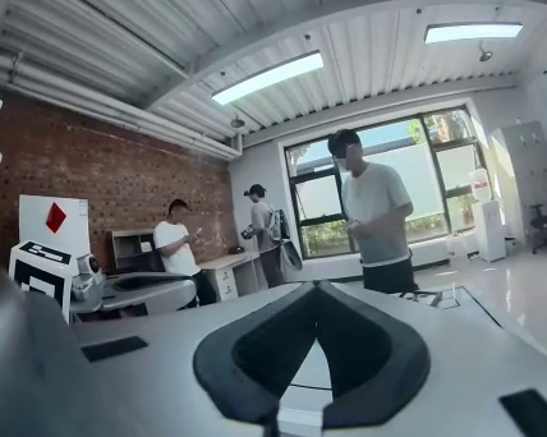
1. What is the depth value of point (x=297, y=210)? No need to be exact.
It's about 3.6 m away.
2. Which object has the greater depth, point (x=331, y=92) or point (x=315, y=35)?
Point (x=331, y=92) is farther.
3. Who's closer to the camera, point (x=344, y=114) or point (x=223, y=254)?
That would be point (x=344, y=114).
4. Work out how far point (x=488, y=159) is from the camera's viewpoint. No need to be exact.
1.9 m.
